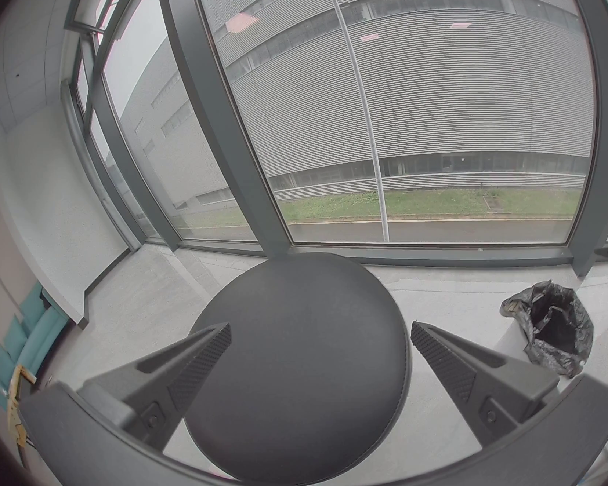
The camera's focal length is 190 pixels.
what is the distance from camera to the surface at (186,160) minus the distance to the surface at (343,136)
(A) 7.3 inches (B) 46.8 inches (C) 13.6 inches (D) 25.3 inches
(C)
Checking: how far is the surface at (184,223) from my camera right now?
(A) 5.2 inches (B) 11.3 inches (C) 24.5 inches (D) 53.0 inches
(D)
The surface at (225,274) — depth?
(A) 22.0 inches (B) 41.3 inches
(B)
The surface at (180,133) is how far from the camera?
(A) 31.4 inches (B) 53.5 inches
(A)
Which one is deeper in the image, the surface at (174,87) or the surface at (197,209)?
(A) the surface at (174,87) (B) the surface at (197,209)
(B)
Estimate the distance that separates the surface at (174,87) and the surface at (180,133).
(A) 18.8 inches (B) 9.2 inches (C) 4.5 inches
(B)
Measure the surface at (184,223) to the surface at (197,209), straight line.
(A) 17.9 inches (B) 12.3 inches (C) 26.0 inches (D) 8.5 inches
(B)
